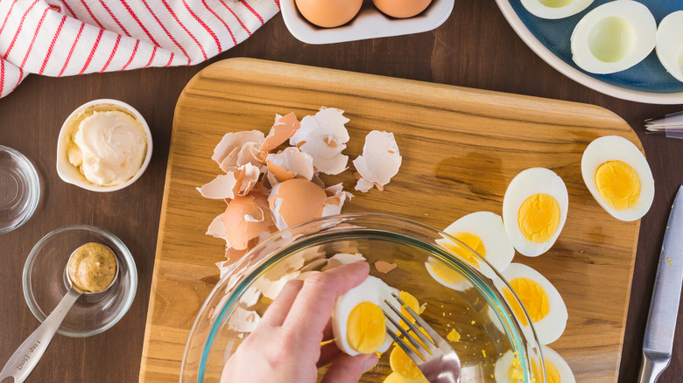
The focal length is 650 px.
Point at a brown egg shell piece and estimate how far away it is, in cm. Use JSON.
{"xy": [247, 219], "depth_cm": 37.4}
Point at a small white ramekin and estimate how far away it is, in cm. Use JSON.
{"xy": [73, 170], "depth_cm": 40.7}
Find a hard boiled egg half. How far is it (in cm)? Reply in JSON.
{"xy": [535, 210], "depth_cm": 40.8}
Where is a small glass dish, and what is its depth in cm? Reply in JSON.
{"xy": [57, 282], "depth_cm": 43.3}
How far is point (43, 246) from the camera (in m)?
0.427
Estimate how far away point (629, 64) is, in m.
0.415
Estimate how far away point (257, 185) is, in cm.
39.5
